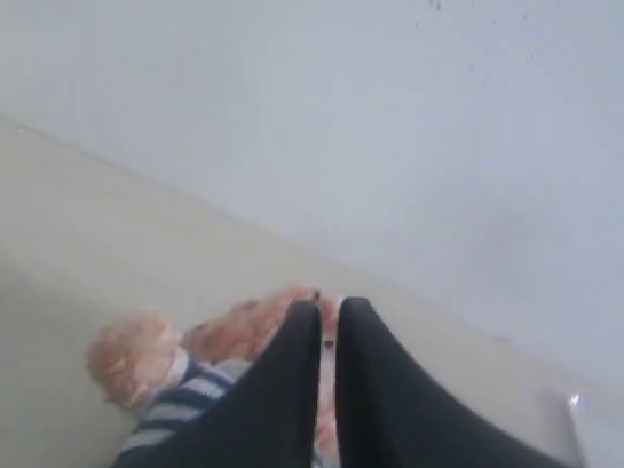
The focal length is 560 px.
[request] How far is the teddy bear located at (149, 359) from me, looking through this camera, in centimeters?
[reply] 28.5cm.
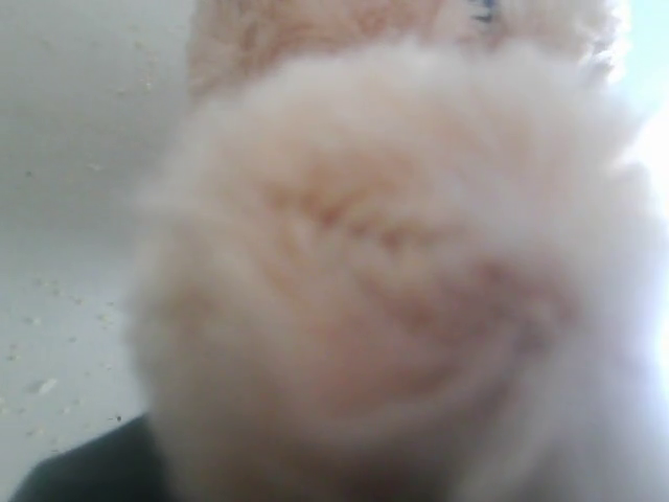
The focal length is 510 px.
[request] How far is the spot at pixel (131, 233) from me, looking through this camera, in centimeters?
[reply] 19.7cm.
